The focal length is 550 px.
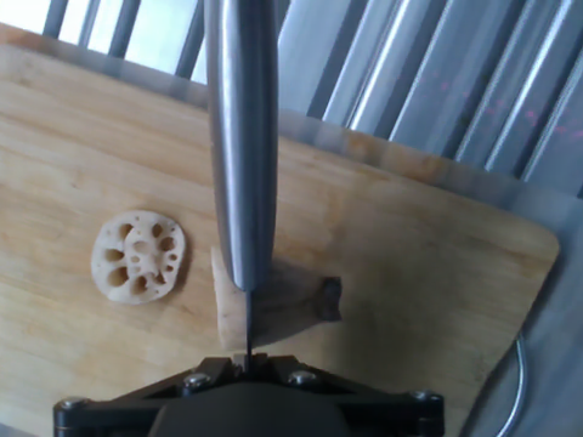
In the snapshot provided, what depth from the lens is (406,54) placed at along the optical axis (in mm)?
311

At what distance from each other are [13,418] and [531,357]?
33.1cm

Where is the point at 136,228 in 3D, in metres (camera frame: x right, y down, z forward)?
(-0.087, 0.006, 0.303)

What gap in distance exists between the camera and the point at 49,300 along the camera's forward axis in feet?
1.089

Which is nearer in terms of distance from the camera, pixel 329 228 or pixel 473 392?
pixel 329 228

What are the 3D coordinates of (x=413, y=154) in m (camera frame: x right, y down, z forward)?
(0.070, -0.037, 0.321)

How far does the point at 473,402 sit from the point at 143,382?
202mm

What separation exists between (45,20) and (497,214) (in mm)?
280

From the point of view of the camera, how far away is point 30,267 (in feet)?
1.074

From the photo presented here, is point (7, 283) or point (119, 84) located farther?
point (7, 283)

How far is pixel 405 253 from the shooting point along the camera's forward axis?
0.318 m

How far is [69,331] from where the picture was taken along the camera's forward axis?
336 mm

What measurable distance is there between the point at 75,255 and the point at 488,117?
0.254 metres

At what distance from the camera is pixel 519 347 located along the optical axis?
34.1 centimetres

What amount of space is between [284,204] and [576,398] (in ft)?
0.722

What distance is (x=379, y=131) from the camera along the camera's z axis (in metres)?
0.321

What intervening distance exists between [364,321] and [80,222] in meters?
0.178

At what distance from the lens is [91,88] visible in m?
0.302

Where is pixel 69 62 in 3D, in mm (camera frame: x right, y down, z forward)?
(-130, -91, 314)

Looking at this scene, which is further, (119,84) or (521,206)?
(521,206)

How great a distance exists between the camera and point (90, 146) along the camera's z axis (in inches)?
12.16
